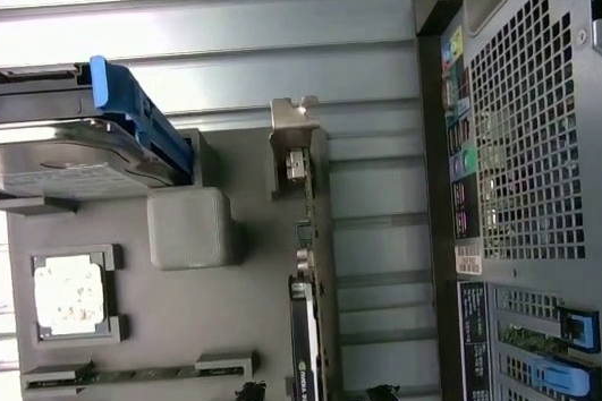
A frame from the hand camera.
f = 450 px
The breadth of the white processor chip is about 44 mm.
